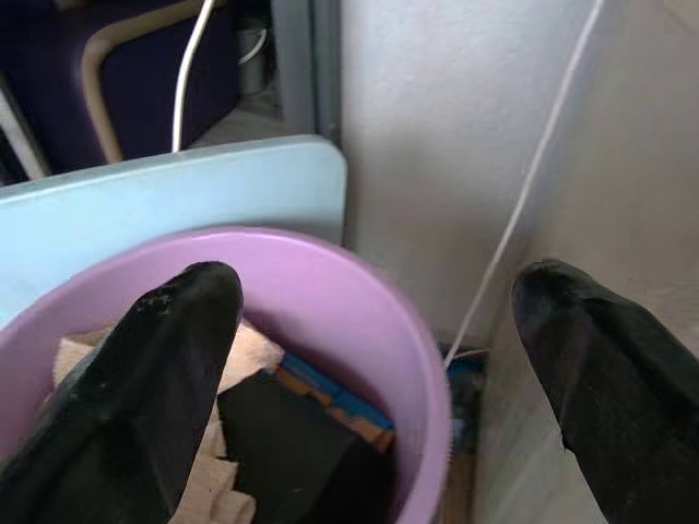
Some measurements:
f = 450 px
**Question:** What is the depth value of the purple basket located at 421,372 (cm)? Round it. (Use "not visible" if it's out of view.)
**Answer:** ~29 cm.

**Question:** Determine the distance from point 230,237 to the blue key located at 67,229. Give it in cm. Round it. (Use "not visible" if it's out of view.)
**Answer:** not visible

